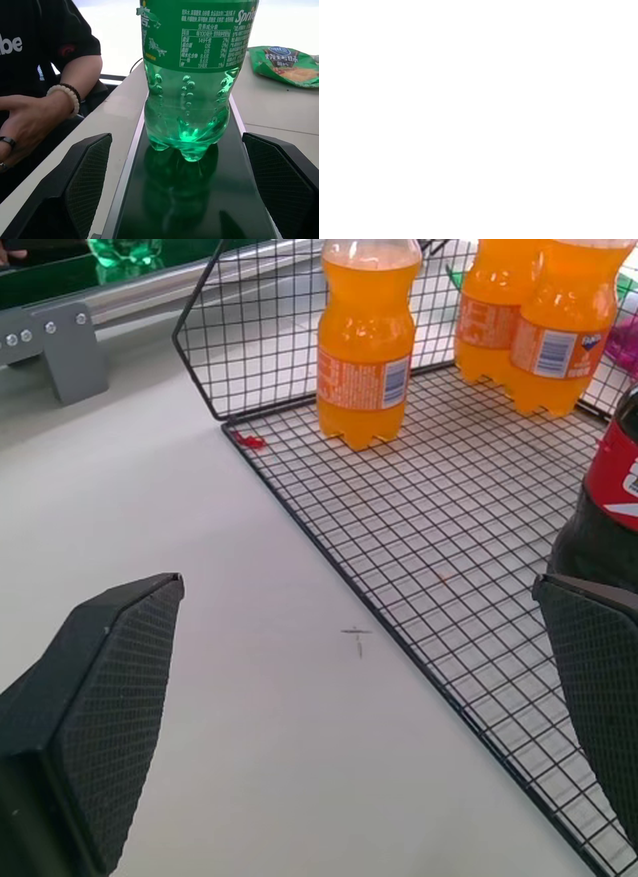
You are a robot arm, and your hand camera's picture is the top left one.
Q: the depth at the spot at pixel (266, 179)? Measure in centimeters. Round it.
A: 8cm
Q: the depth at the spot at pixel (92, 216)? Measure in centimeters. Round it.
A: 7cm
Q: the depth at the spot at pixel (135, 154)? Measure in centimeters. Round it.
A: 14cm
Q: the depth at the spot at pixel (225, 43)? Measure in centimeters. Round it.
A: 9cm
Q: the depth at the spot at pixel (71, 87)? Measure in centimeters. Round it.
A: 43cm
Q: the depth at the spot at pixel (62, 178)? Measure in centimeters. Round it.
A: 6cm
